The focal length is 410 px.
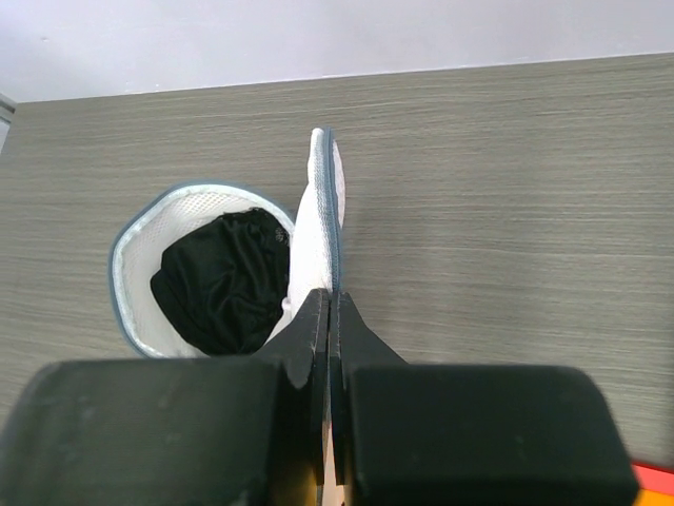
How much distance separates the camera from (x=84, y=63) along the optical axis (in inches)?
20.32

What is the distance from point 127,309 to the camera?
0.332 m

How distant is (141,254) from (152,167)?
8.41 inches

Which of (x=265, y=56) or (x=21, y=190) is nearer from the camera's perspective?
(x=265, y=56)

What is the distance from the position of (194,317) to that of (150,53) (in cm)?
32.4

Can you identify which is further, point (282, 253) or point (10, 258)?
point (10, 258)

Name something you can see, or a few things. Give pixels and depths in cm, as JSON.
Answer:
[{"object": "laundry bag", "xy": [130, 254], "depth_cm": 34.3}, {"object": "bra", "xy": [216, 278], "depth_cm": 38.9}]

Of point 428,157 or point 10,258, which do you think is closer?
point 428,157

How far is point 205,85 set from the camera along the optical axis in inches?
20.78

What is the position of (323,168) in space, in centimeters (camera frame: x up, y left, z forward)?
(3.4, 0.6, 16.6)

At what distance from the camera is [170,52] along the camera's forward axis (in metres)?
0.475

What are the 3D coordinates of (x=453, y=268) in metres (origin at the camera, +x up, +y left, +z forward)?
(-0.015, -0.108, 0.387)

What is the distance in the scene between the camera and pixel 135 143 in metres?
0.542

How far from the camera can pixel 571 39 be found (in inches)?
15.06

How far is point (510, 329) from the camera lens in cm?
36.1

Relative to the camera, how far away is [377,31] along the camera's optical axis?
1.328 ft

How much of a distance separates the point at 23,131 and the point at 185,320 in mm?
481

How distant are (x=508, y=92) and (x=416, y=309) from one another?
0.782 ft
